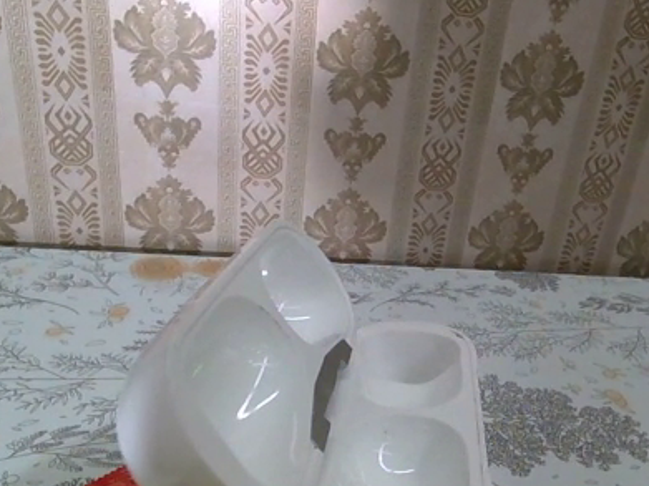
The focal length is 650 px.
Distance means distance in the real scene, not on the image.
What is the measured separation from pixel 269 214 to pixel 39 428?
0.256 m

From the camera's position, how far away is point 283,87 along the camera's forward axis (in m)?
0.499

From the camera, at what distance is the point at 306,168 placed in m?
0.526

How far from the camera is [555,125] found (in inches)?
20.53

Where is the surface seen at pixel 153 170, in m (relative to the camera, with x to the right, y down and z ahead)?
(-0.131, -0.055, 0.520)

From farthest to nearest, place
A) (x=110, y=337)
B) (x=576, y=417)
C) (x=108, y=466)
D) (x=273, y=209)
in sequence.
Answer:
(x=273, y=209) > (x=110, y=337) > (x=576, y=417) > (x=108, y=466)

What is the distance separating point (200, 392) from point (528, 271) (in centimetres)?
55.1

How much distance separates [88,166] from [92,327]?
14.6 centimetres

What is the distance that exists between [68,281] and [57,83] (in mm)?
142

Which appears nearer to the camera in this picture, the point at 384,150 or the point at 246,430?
the point at 246,430

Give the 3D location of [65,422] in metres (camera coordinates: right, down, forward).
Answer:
(-0.136, 0.095, 0.345)

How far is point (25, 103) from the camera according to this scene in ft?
1.626

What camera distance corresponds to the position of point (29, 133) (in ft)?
1.655

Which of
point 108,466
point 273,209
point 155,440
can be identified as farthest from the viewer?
point 273,209

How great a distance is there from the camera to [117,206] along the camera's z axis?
1.742 feet

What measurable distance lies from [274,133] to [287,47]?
6.5cm

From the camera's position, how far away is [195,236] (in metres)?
0.545

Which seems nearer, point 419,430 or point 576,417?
point 419,430

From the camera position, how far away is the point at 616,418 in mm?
378

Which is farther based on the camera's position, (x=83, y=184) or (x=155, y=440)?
(x=83, y=184)

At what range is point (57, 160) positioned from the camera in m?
0.514

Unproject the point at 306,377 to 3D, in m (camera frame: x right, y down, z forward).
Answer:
(-0.002, 0.016, 0.078)

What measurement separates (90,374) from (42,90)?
22.4 centimetres
